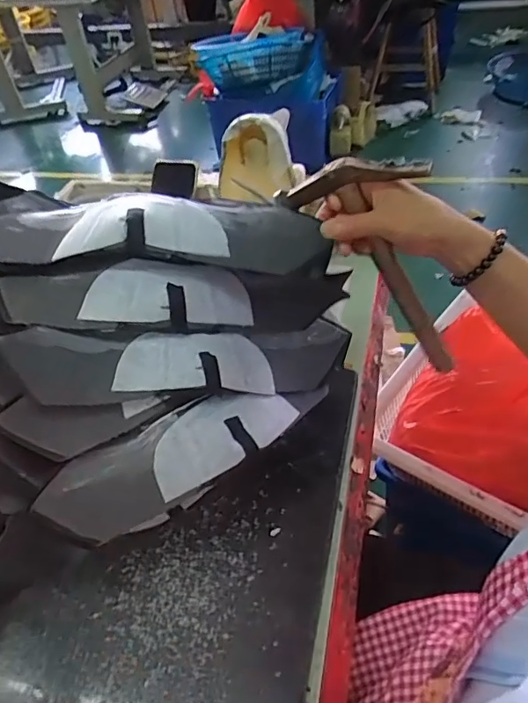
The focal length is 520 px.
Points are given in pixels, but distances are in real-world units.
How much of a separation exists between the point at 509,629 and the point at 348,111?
2784 millimetres

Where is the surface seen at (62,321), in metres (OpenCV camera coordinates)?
(-0.170, -0.025, 0.433)

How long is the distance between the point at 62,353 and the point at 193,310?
0.114m

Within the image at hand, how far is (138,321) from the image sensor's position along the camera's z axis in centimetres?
42.9

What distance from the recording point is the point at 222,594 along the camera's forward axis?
0.438m

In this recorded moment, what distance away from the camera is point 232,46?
2.316m

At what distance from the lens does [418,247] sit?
45.9 centimetres

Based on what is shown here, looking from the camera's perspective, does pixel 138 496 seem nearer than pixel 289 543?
Yes

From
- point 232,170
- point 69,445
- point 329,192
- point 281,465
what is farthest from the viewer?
point 232,170

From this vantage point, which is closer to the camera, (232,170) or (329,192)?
(329,192)

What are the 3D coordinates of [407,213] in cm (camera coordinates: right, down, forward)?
(12.3, -11.8, 44.0)

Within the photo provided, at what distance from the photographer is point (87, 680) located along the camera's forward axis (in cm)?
40.2

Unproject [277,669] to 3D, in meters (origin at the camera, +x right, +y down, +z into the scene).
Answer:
(0.011, 0.246, 0.399)

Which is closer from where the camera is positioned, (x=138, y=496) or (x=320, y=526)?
(x=138, y=496)

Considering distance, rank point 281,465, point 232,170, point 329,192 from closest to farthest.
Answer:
1. point 329,192
2. point 281,465
3. point 232,170

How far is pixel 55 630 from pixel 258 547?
181 mm

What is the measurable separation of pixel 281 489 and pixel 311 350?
5.59 inches

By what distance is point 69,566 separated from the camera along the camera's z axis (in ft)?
1.528

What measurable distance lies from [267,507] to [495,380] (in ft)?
1.113

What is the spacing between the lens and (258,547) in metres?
0.463

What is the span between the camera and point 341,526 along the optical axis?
0.500m

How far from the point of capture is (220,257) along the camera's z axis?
0.434 m

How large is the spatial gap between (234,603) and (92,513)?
0.459 ft
